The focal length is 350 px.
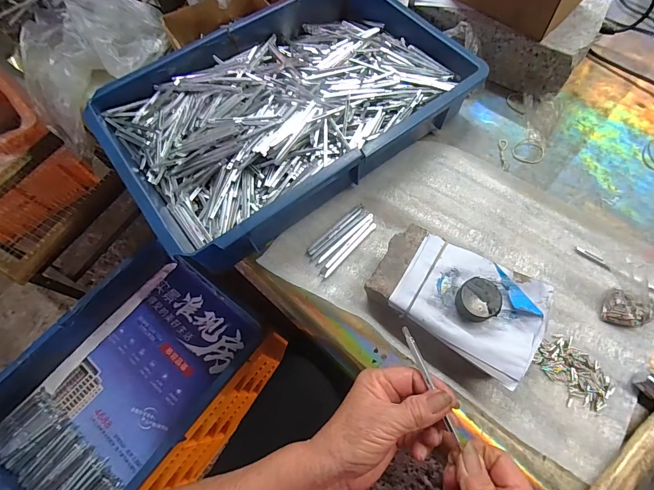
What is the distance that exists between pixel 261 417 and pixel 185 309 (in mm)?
310

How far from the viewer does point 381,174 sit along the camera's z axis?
0.442m

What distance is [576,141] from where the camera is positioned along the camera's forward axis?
44.3cm

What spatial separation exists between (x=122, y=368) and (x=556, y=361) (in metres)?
0.655

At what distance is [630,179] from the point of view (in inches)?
16.35

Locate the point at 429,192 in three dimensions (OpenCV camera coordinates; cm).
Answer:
(12.5, -6.4, 41.7)

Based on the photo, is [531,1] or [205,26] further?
[205,26]

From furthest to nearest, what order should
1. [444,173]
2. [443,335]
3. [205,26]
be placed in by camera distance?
[205,26] → [444,173] → [443,335]

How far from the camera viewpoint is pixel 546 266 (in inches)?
14.94

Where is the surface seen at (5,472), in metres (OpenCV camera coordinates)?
(-0.469, 0.333, 0.562)

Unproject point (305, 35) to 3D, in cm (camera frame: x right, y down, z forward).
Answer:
(-3.1, -31.4, 51.8)

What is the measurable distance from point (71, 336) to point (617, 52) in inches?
38.52

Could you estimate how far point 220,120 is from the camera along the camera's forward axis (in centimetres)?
44.2

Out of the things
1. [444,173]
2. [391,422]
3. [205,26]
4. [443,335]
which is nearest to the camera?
[391,422]

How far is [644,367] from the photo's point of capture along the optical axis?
1.087 feet

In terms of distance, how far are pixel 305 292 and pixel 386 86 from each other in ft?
0.925

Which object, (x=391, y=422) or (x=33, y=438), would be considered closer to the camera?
(x=391, y=422)

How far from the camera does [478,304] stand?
316 millimetres

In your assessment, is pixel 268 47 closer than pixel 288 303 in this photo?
No

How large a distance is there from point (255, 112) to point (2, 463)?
632 millimetres

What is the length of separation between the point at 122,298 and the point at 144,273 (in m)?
0.057

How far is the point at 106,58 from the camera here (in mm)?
525

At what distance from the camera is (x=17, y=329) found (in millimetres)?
945
